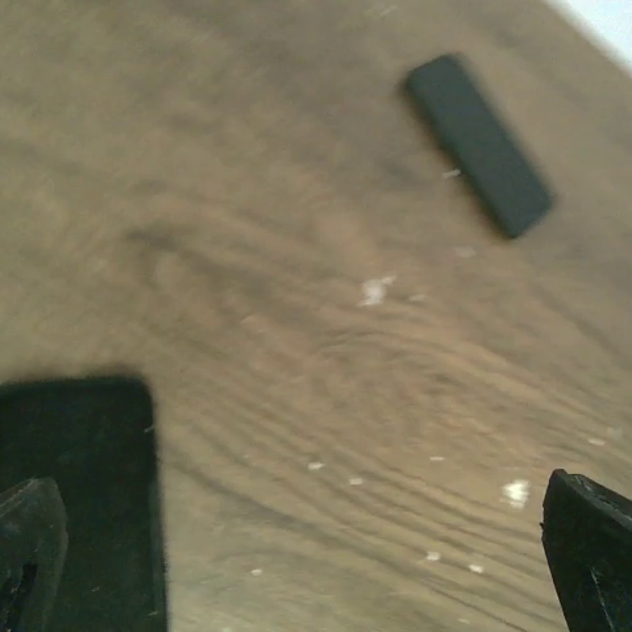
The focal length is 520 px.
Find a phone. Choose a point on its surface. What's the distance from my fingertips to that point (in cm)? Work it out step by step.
Where the fingertips would meet: at (303, 508), depth ≈ 9.5 cm
Phone: at (472, 132), depth ≈ 39.0 cm
Ahead = object depth - fingertip depth = 39.0 - 9.5 = 29.5 cm
Right of the fingertips ≈ 13.0 cm
Down from the fingertips ≈ -17.8 cm
Straight-line distance = sqrt(ahead^2 + right^2 + down^2) = sqrt(29.5^2 + 13.0^2 + (-17.8)^2) = 36.8 cm
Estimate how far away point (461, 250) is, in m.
0.369
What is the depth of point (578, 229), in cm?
42.6
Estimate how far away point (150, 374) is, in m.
0.265
